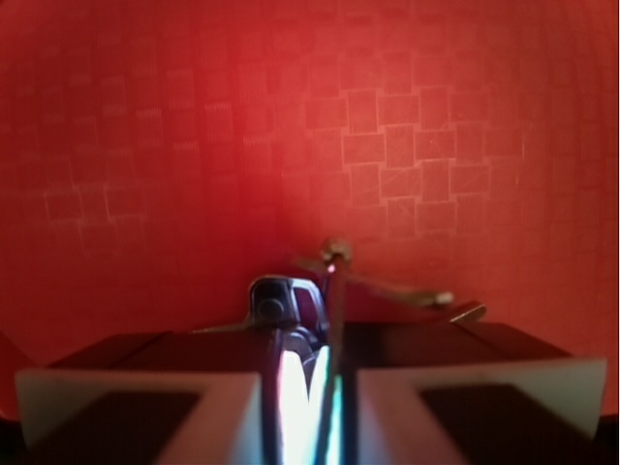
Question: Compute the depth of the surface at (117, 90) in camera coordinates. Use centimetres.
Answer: 7.8 cm

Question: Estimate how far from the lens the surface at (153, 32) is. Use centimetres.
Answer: 7.6 cm

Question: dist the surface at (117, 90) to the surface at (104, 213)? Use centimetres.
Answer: 3.2 cm

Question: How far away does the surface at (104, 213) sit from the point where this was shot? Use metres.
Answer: 0.083 m

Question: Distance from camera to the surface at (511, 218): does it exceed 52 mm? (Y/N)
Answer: Y

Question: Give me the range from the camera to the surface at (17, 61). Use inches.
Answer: 3.0 in

